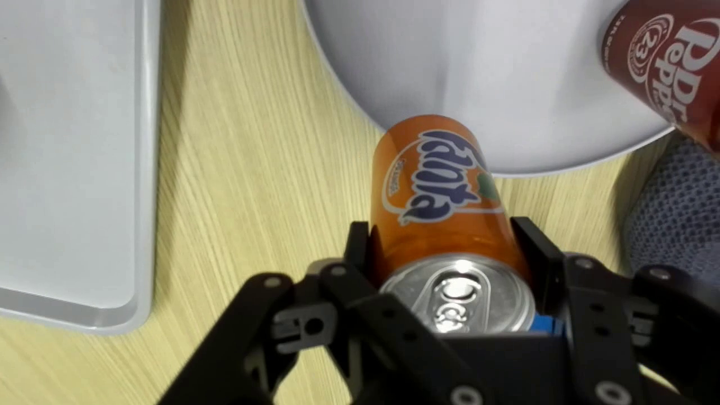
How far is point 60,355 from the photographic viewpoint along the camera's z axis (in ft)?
1.398

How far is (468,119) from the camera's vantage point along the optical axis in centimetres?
26.0

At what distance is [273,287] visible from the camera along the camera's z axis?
0.111 meters

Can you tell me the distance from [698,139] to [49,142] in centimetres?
37.2

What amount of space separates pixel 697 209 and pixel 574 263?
0.183 m

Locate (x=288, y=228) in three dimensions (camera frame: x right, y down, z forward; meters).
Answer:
(-0.059, 0.024, 0.321)

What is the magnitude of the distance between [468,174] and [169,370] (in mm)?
419

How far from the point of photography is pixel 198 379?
8.1cm

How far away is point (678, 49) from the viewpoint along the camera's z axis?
17.6cm

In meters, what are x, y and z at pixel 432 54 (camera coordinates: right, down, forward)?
(0.040, -0.083, 0.240)

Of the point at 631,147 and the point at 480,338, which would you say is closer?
the point at 480,338

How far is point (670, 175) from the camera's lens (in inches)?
9.78

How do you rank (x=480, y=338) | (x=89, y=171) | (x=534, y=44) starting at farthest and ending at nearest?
(x=89, y=171), (x=534, y=44), (x=480, y=338)

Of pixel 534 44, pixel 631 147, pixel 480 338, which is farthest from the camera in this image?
pixel 631 147

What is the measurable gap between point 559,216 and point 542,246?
192 millimetres

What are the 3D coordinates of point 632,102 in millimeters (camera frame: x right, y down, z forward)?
(163, -58, 249)

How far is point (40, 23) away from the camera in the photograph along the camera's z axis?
237mm

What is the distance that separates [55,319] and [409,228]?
38.1 cm

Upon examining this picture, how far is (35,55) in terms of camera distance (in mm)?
248

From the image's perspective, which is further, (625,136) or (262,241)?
(262,241)

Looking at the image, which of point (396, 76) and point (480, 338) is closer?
point (480, 338)

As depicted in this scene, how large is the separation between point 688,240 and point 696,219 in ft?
0.046

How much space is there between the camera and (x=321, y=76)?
0.253m
